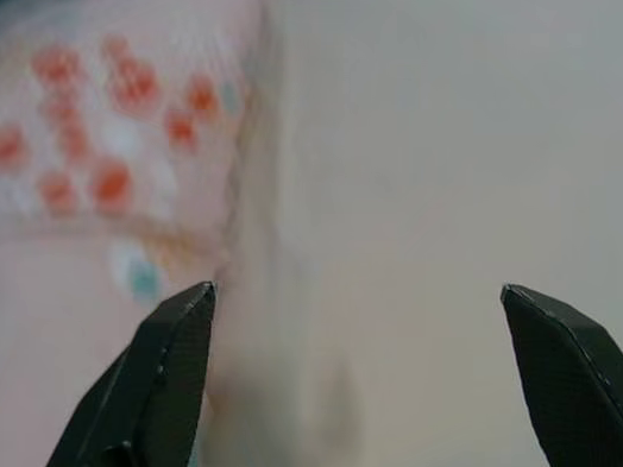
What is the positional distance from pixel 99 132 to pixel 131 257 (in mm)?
96

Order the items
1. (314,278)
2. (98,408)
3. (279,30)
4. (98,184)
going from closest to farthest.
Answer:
1. (98,408)
2. (98,184)
3. (314,278)
4. (279,30)

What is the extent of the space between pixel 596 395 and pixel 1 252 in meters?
0.33

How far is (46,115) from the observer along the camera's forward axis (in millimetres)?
348

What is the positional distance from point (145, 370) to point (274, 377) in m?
0.31

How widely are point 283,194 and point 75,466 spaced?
1.345 feet

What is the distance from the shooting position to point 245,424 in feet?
1.19

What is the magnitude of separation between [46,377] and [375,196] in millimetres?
293

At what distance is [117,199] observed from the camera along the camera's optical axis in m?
0.33

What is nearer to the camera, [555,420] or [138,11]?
[555,420]

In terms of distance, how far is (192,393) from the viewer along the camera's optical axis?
0.302ft

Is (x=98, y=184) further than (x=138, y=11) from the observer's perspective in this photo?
No

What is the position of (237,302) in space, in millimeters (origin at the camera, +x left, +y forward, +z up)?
(64, 417, -59)

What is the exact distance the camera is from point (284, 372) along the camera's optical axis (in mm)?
377

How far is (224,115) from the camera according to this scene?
0.43 m

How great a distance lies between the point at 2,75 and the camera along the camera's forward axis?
0.37 metres

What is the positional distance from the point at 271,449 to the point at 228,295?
0.13 m

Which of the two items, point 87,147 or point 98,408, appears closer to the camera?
point 98,408

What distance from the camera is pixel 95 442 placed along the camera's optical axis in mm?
66

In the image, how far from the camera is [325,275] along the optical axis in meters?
0.41

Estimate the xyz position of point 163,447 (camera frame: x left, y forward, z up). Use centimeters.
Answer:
(2.3, 7.7, -3.4)

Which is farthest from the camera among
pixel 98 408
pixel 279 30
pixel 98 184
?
pixel 279 30

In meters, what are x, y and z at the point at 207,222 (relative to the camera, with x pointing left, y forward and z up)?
(0.082, 0.383, 0.008)
